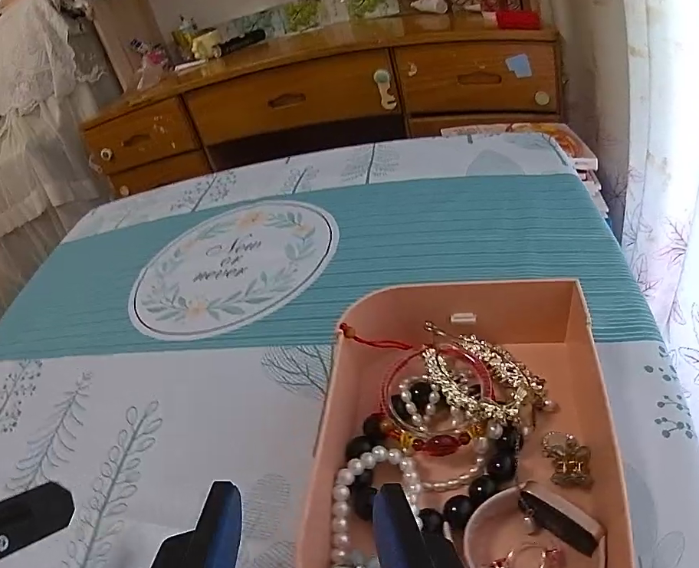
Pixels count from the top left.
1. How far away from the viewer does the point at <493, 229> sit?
Close to 37.6 cm.
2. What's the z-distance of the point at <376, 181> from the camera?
It's roughly 48.6 cm from the lens.
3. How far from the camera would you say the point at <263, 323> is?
34.0 cm.
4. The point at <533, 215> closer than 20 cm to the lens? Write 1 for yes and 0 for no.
0
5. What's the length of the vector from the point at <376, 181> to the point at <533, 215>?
That's roughly 17.0 cm.
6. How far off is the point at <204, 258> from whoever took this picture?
The camera is 43.8 cm from the point at <204, 258>.
